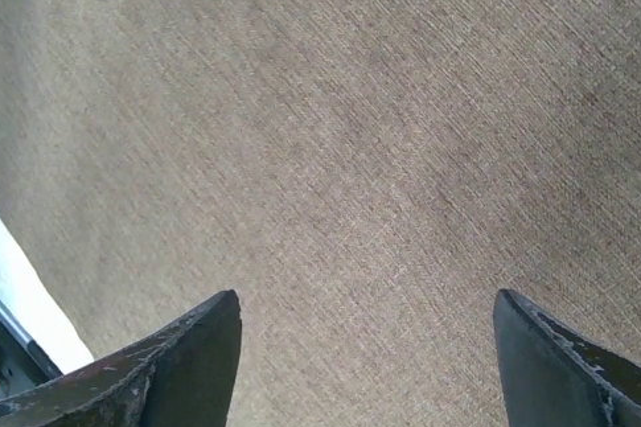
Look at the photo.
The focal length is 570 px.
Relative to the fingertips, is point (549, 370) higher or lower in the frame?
lower
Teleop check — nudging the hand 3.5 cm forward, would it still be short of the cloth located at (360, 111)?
yes
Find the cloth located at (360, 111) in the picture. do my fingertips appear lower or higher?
lower
